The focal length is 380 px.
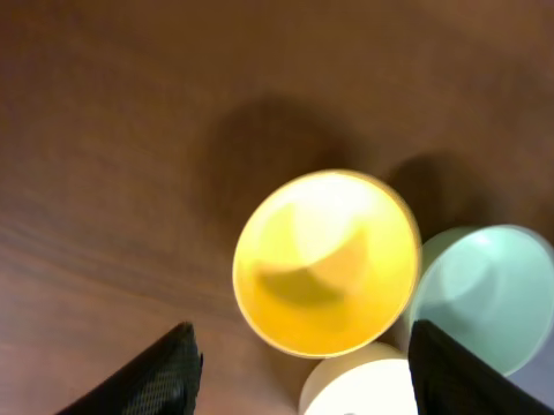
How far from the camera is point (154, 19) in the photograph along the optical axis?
24.6 centimetres

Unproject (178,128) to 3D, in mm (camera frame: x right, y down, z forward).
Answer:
(-66, -53, 258)

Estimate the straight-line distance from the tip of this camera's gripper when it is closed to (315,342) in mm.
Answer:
169

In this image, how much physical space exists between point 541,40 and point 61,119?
0.356 meters

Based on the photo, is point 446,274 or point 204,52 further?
point 446,274

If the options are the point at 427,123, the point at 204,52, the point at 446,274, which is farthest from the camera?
the point at 446,274

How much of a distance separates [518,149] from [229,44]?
242mm

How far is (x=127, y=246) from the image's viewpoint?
0.267 metres

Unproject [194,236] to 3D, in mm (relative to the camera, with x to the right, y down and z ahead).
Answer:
(-58, 21, 271)

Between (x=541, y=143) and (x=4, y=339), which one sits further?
(x=541, y=143)

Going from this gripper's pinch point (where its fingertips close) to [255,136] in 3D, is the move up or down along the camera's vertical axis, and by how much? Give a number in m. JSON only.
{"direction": "up", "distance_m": 0.084}

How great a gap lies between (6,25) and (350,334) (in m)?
0.289

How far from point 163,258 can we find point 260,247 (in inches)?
2.69

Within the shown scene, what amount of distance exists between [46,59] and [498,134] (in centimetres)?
32.5

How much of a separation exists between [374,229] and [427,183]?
0.208 ft

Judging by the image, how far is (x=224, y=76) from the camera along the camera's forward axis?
0.256 m

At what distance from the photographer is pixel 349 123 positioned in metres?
0.272

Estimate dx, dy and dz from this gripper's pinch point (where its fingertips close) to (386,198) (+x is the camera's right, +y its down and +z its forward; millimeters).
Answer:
(63, -40, 140)

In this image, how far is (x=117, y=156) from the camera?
257 millimetres

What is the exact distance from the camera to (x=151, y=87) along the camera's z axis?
252mm

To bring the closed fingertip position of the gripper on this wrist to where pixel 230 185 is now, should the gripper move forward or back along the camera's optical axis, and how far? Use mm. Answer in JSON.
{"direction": "forward", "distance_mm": 174}

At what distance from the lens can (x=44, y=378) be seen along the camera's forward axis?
0.274m

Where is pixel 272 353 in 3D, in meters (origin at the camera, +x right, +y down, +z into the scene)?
(-0.003, 0.114, 0.293)

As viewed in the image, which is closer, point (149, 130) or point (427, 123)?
point (149, 130)

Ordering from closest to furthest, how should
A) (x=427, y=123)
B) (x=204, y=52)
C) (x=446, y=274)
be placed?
(x=204, y=52) → (x=427, y=123) → (x=446, y=274)

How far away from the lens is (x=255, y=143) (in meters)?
0.266

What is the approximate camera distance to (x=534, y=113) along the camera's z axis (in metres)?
0.288
